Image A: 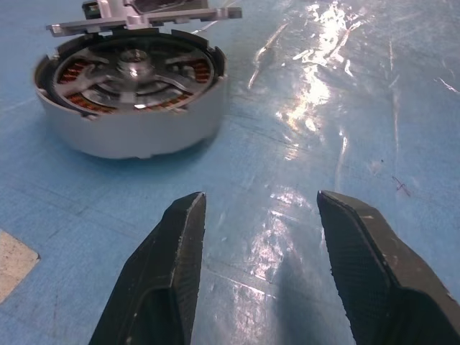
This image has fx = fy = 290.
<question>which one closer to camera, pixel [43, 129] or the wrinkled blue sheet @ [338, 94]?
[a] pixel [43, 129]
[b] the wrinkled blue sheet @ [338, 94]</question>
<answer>[a]</answer>
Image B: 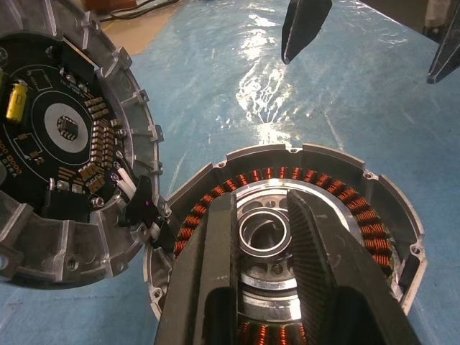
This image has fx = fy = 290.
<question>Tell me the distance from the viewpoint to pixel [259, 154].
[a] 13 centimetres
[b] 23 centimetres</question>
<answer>[a]</answer>
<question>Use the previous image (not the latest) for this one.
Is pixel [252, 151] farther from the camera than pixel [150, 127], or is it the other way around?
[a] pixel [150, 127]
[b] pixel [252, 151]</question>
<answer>[b]</answer>
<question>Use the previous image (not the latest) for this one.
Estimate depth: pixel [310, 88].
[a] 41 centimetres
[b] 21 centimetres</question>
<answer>[b]</answer>
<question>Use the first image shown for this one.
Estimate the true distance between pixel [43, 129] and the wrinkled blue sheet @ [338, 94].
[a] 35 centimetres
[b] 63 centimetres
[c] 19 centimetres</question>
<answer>[c]</answer>
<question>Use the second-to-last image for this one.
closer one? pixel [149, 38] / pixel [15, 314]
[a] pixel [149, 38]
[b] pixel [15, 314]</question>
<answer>[b]</answer>
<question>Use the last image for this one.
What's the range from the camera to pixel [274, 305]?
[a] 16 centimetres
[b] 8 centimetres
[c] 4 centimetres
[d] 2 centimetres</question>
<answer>[b]</answer>
